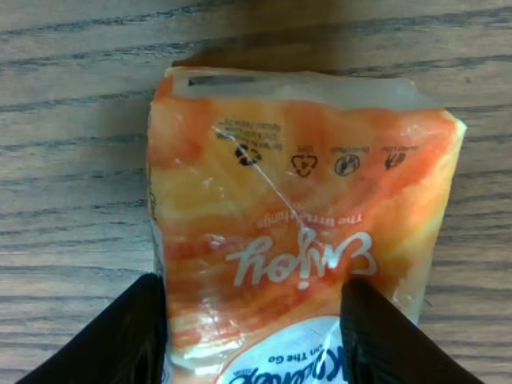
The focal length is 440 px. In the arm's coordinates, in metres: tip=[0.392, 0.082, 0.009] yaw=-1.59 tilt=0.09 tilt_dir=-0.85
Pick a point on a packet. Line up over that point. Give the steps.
Packet: at (303, 159)
Spot straight below the gripper: (257, 299)
Gap right in the image: about 0.008 m
Gap up in the image: about 0.036 m
Image right, in the arm's axes = (cos(yaw), sin(yaw)) = (cos(-1.59), sin(-1.59)) = (-0.019, -1.000)
Image up, in the arm's axes = (-sin(yaw), cos(yaw)) = (1.000, -0.019)
Move = gap right * image right + gap up * image up = 0.008 * (-0.019, -1.000) + 0.036 * (1.000, -0.019) = (0.036, -0.009) m
Goal = tip + move = (0.392, 0.082) + (0.036, -0.009) = (0.428, 0.073) m
Distance to move = sqrt(0.036^2 + (-0.009)^2) = 0.037 m
Lined up already (within 0.02 m)? 0.037 >= 0.02, so no
